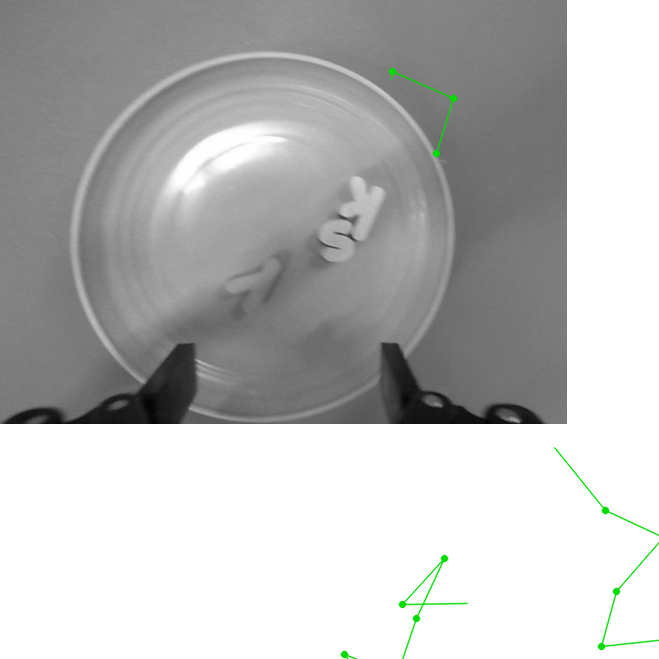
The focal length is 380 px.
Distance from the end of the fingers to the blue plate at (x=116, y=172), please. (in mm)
121

